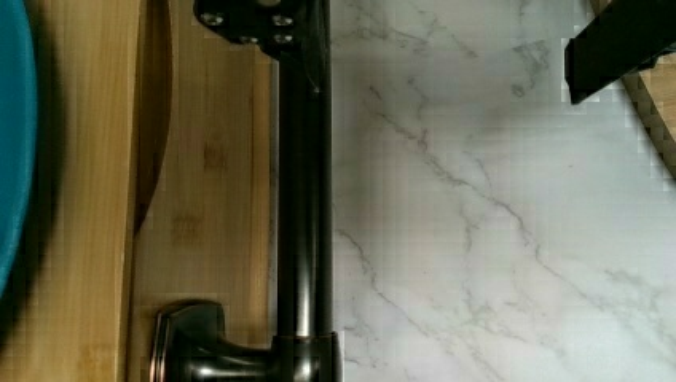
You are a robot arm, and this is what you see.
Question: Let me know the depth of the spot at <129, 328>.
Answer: 0.159 m

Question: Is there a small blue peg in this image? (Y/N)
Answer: N

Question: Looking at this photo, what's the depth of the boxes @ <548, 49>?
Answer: no boxes visible

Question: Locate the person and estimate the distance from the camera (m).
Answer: not in frame

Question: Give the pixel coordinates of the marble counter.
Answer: <493, 239>

